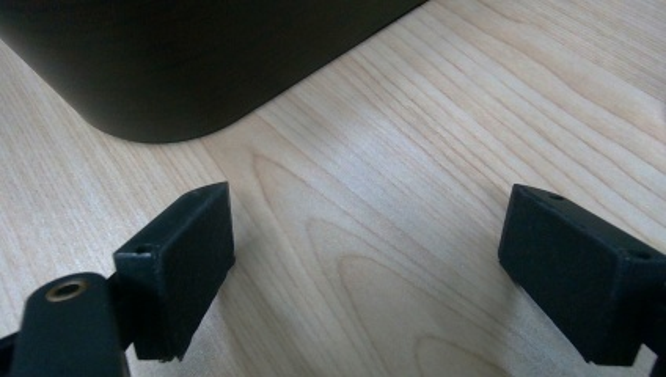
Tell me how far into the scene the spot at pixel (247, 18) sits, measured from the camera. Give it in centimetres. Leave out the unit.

9.5

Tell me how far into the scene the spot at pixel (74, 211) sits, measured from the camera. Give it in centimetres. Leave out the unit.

10.8

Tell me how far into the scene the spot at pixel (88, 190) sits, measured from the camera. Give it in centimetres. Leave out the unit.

11.1

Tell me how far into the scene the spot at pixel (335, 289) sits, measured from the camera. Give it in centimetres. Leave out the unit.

9.6

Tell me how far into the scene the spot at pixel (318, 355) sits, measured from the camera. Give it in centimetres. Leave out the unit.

8.8

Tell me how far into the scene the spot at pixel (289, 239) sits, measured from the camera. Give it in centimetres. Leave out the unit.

10.3

